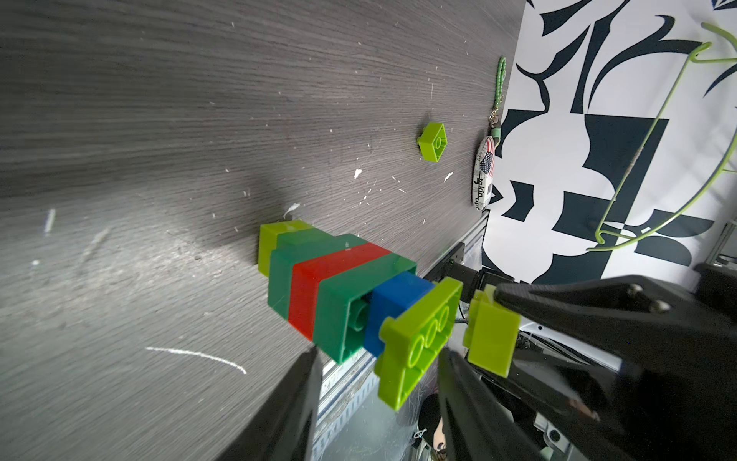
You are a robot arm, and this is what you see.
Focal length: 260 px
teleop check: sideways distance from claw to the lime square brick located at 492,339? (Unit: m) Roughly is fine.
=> Something like 0.06 m to the right.
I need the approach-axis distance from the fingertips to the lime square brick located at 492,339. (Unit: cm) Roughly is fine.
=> Still 3 cm.
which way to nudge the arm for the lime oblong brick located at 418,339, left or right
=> Looks like right.
